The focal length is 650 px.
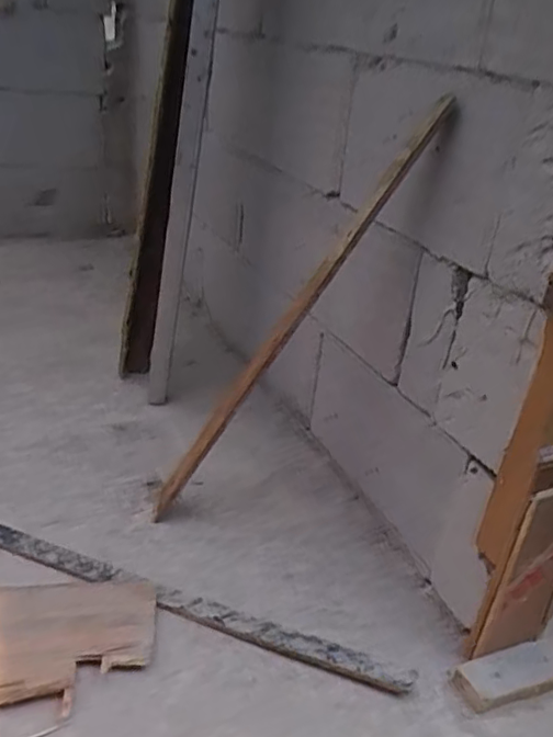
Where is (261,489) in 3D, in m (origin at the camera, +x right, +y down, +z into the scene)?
(-0.024, 0.200, 1.067)

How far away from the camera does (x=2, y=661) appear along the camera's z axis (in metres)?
0.71

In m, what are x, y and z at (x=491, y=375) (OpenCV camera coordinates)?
(0.237, 0.008, 0.714)

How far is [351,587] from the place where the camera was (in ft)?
2.89

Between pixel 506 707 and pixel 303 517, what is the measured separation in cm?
39.9

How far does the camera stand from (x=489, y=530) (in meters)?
0.72

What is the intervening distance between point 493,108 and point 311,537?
62.4 cm

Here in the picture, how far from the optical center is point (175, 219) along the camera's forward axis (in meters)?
1.08

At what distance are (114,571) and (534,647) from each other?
0.53m

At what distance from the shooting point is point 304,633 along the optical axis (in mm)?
787

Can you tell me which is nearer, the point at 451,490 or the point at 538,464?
the point at 538,464

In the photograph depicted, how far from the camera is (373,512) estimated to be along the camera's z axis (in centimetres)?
96.9

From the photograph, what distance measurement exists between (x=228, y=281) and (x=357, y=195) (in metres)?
0.63

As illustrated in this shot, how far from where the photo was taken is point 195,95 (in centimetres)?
100.3

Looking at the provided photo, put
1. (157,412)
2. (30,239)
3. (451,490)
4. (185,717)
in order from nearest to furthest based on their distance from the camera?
(185,717), (451,490), (157,412), (30,239)

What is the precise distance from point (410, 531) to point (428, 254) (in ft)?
1.26

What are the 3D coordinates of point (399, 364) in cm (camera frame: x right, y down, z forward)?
(16.7, -0.5, 88.0)

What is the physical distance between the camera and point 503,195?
2.205 ft

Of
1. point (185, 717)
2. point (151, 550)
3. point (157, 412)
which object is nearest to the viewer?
point (185, 717)

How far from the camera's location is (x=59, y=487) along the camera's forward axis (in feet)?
3.36

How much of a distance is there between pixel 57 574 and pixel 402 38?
800 millimetres

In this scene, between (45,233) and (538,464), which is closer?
(538,464)

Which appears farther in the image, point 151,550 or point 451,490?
point 151,550
